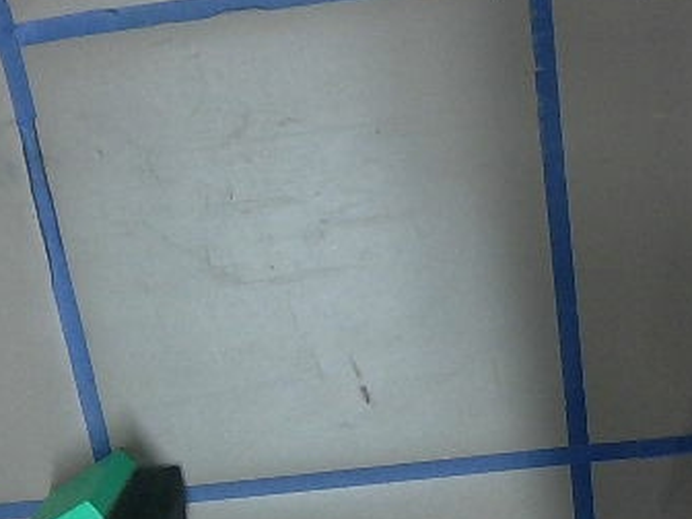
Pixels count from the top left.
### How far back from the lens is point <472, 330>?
0.461 m

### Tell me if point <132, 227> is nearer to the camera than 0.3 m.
no

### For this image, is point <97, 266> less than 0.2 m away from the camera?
no

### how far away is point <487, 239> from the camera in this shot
0.448 m

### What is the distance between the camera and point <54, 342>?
0.483 m

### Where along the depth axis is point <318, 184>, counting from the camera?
0.448 m

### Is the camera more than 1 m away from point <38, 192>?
no

